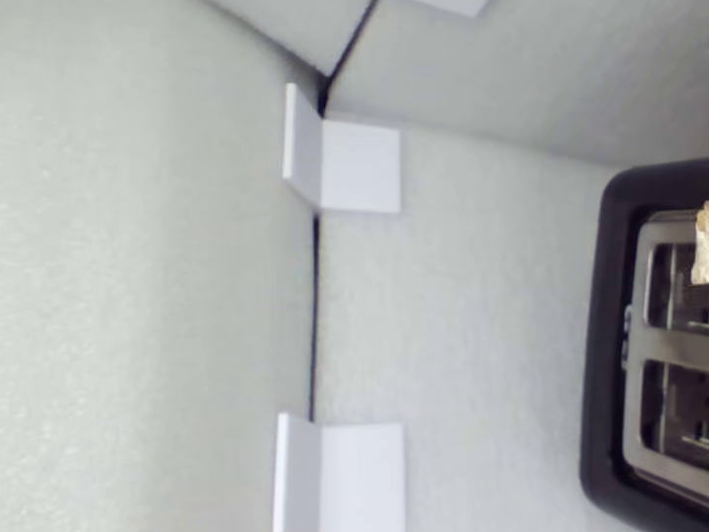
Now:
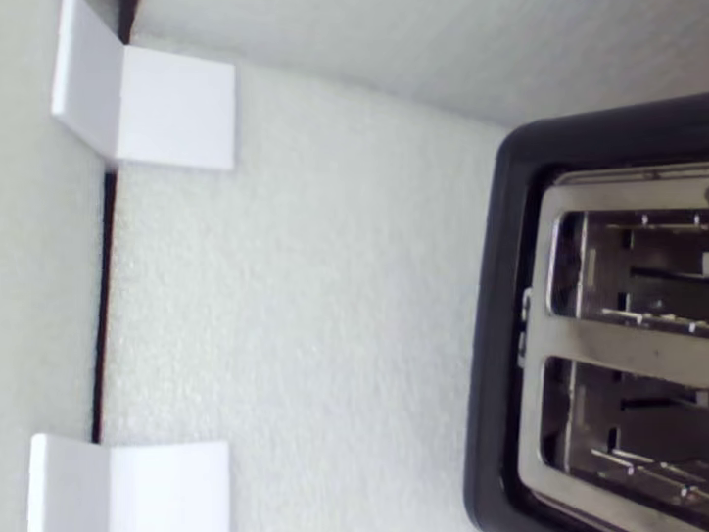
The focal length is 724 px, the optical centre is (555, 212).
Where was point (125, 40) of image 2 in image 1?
[323, 115]
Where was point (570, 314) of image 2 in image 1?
[663, 326]
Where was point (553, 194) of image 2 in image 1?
[648, 229]
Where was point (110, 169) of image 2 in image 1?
[316, 216]
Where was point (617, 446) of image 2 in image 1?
[703, 435]
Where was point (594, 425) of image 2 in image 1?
[684, 417]
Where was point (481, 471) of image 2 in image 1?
[593, 452]
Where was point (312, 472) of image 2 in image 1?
[464, 449]
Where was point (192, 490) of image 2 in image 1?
[379, 458]
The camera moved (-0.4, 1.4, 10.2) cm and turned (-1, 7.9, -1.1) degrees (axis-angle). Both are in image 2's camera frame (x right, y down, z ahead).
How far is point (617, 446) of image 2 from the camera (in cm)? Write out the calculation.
Same point in image 1: (703, 435)
Lens distortion: small
With the camera's turn undone = (703, 435) rotated by (1, -7.9, 1.1) degrees = (597, 419)
Parallax in y = 419 - 446 = -27 px
Pixels from centre = 419 - 212 = 207 px
Depth = (focal length * move down - pixels from centre * move ahead) / parallax = (724 * 1.4 - 207 * 10.2) / (-27) = (1013.6 - 2111.4) / (-27) = -1097.8 / (-27) = 40.7 cm
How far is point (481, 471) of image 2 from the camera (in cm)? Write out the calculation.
Same point in image 1: (593, 452)
Lens distortion: small
With the camera's turn undone = (593, 452) rotated by (1, -7.9, 1.1) degrees = (489, 438)
Parallax in y = 438 - 471 = -33 px
Pixels from centre = 438 - 212 = 226 px
Depth = (focal length * move down - pixels from centre * move ahead) / parallax = (724 * 1.4 - 226 * 10.2) / (-33) = (1013.6 - 2305.2) / (-33) = -1291.6 / (-33) = 39.1 cm
